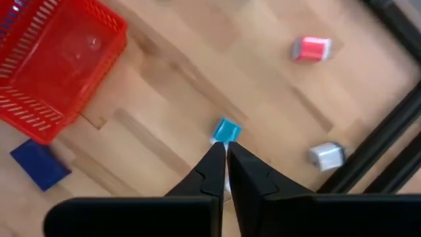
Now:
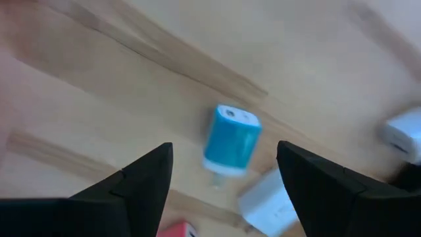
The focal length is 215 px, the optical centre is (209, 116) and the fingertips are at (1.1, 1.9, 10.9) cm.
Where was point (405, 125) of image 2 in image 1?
[317, 150]
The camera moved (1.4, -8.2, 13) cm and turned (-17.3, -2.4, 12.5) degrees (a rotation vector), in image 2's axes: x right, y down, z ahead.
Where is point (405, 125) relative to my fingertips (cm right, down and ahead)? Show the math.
Same point in image 1: (317, 150)
Lens distortion: small
With the camera's turn undone = (317, 150) rotated by (17.3, 2.4, -12.5) degrees = (328, 59)
Parallax in x = 328 - 405 = -77 px
Pixels from centre = 328 - 209 = 119 px
Depth = (focal length * move right - pixels from centre * move ahead) / parallax = (215 * 1.4 - 119 * 13) / (-77) = (301 - 1547) / (-77) = -1246 / (-77) = 16.2 cm
Right of the camera ~ 15.0 cm
Down from the camera ~ 0.7 cm
Offset = (right, down, depth) - fingertips = (15.0, 0.7, 16.2) - (1.1, 1.9, 10.9) = (13.9, -1.2, 5.3) cm
Between the fingers? no
